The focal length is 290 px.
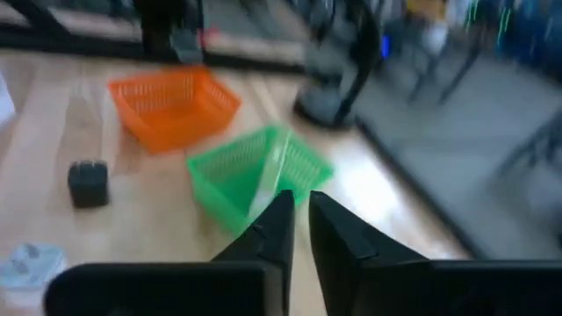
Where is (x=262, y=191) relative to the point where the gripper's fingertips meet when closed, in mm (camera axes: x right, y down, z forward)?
(-27, 14, 155)

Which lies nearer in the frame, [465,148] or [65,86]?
[65,86]

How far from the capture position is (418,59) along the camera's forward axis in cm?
316.4

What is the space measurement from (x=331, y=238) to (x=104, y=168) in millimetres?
287

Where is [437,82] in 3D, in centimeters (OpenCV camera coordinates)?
(187.6, -88.5, 336.0)

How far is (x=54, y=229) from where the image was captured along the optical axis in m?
0.267

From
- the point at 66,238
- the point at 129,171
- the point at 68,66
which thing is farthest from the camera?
the point at 68,66

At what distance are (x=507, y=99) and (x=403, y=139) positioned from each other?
2.689 m

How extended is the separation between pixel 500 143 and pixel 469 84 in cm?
138.5

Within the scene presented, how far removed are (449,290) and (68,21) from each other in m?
0.717

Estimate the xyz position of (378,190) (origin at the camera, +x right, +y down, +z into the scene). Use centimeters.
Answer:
(15.7, 5.3, 45.5)

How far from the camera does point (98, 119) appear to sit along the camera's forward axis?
0.392m

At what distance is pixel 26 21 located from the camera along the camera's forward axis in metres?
0.487

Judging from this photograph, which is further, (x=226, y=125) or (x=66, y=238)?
(x=226, y=125)

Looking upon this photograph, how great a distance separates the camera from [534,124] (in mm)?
3591

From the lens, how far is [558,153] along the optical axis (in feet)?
9.291

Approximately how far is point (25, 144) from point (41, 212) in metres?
0.108

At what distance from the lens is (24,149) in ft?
1.055

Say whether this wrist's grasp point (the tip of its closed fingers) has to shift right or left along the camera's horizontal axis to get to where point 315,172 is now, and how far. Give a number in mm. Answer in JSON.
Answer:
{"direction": "right", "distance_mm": 37}

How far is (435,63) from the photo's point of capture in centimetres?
304.4

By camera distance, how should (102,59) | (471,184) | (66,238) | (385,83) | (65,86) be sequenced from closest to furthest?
1. (66,238)
2. (65,86)
3. (102,59)
4. (471,184)
5. (385,83)

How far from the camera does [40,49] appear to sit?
1.518ft

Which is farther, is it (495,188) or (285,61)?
(495,188)

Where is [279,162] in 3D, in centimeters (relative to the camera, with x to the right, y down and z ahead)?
(0.0, 0.7, 30.3)

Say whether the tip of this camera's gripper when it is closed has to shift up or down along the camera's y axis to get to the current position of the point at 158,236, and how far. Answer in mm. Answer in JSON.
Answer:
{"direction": "down", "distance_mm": 64}

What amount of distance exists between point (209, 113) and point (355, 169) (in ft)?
0.828

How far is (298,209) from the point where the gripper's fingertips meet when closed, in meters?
0.272
